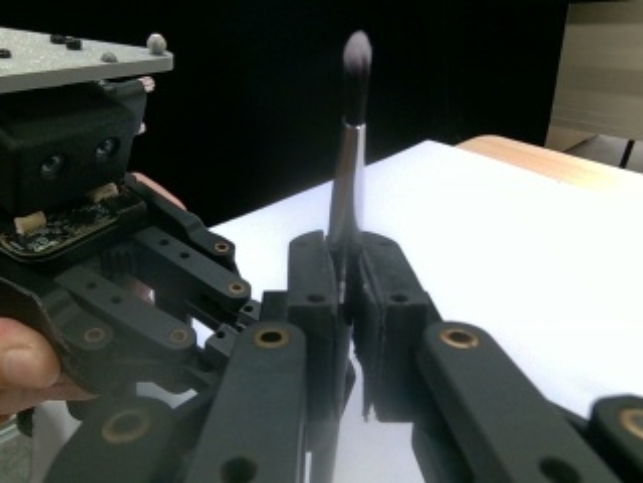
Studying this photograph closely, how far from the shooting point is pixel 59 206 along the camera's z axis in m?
0.14

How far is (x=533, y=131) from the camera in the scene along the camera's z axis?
1.27m

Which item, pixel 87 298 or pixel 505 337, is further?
pixel 505 337

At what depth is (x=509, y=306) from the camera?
12.30 inches

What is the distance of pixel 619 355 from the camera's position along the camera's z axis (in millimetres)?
264

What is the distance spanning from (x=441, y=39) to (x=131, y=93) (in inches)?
47.59

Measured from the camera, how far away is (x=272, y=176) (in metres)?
1.02

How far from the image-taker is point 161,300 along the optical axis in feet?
0.53

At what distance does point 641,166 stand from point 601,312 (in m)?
1.82

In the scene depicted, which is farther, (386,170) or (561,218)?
(386,170)

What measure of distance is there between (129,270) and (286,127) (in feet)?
2.90

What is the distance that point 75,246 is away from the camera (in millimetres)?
134

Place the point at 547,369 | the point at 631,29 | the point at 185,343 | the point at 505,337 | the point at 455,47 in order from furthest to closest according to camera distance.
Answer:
the point at 631,29, the point at 455,47, the point at 505,337, the point at 547,369, the point at 185,343

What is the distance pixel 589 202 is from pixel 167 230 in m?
0.39

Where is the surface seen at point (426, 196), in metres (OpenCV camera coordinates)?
(0.110, -0.048, 0.464)

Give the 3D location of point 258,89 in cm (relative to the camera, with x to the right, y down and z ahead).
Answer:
(-13.5, -32.3, 92.3)

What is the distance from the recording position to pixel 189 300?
15.3 centimetres

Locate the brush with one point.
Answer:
[344,172]
